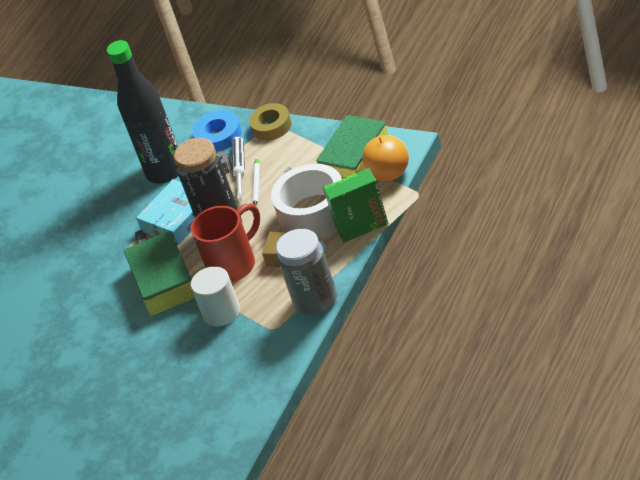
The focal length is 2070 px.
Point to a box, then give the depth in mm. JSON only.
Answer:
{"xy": [356, 205], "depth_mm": 2759}

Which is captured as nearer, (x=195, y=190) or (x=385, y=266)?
(x=195, y=190)

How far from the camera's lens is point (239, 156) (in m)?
2.948

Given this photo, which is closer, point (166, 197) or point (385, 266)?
point (166, 197)

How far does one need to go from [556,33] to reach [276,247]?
60.97 inches

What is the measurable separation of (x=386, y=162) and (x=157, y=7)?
1.204 metres

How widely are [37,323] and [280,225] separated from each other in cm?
35.8

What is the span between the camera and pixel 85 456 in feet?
8.618

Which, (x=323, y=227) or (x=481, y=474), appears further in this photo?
(x=481, y=474)

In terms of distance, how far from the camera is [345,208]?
9.043 feet

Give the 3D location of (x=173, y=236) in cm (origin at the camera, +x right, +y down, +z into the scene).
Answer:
(-20.3, -0.5, 285.8)

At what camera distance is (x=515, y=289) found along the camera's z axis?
359.2 cm

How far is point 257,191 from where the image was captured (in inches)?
114.21

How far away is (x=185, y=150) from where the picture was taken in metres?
2.773

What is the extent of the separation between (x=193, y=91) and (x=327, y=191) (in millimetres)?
1341

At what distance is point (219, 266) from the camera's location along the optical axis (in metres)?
2.770

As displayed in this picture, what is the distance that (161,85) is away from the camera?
4.235 meters

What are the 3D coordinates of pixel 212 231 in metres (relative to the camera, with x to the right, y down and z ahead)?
(-0.146, -0.012, 2.808)
